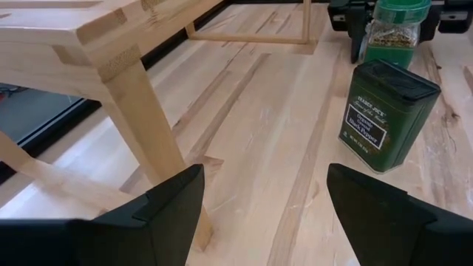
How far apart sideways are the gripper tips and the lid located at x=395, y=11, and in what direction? Right by 0.134 metres.
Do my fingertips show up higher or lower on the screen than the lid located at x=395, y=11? Lower.
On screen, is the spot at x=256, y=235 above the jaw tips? No.
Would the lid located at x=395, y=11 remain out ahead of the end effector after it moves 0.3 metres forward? No.
